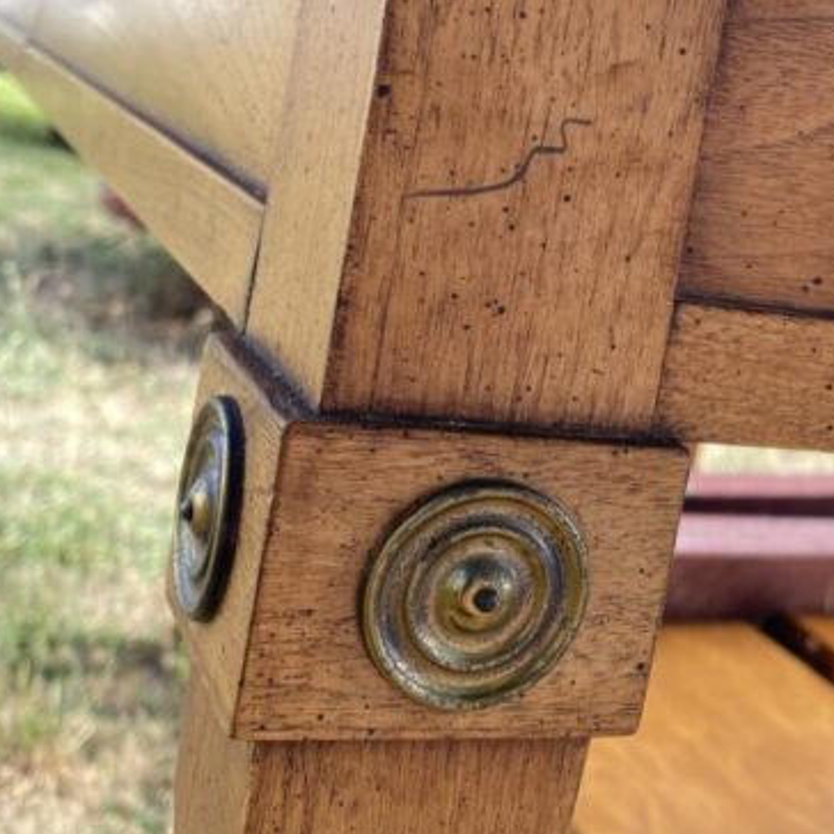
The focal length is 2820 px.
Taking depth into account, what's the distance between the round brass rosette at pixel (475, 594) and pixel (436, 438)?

Somewhere around 2.3 cm.

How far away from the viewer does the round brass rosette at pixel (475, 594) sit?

Approximately 40.4 cm.

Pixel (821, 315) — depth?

43.7 cm or so.

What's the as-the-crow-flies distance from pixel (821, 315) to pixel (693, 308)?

I get 2.3 cm.

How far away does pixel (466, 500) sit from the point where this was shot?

40.3 cm.

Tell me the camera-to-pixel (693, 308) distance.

It's roughly 42.4 cm from the lens.

